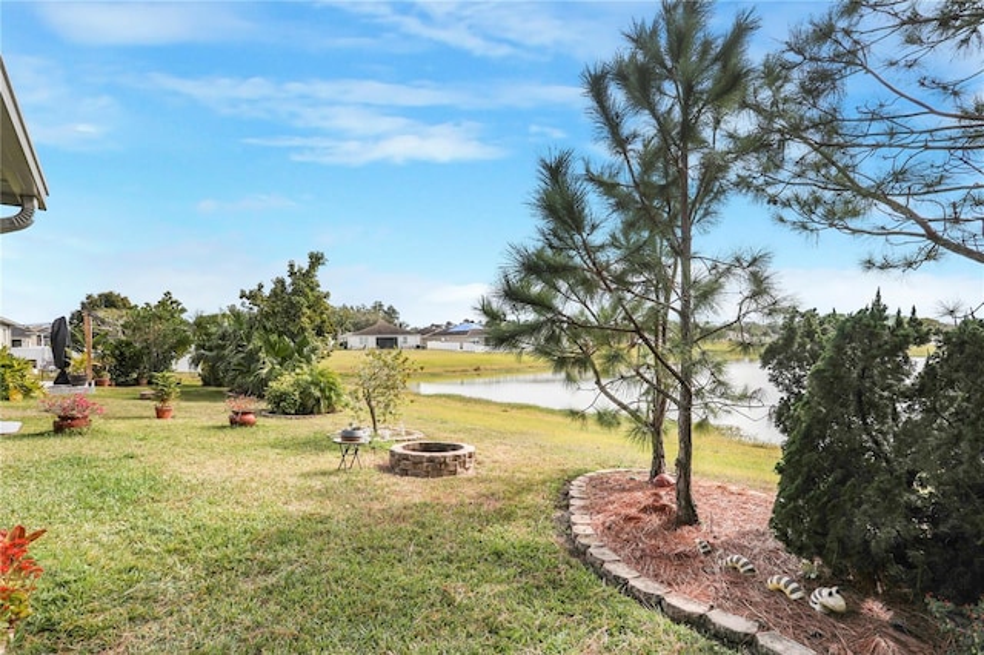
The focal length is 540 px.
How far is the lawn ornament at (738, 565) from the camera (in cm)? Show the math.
Edge pixels: (722, 559), (755, 571)
Actual size ≈ 25.4 cm
Size in the image = √((755 − 722)² + (571 − 559)²) = 35 px
Distance = focal length × actual size ÷ size in the image = 540 × 25.4 ÷ 35 = 391.9 cm
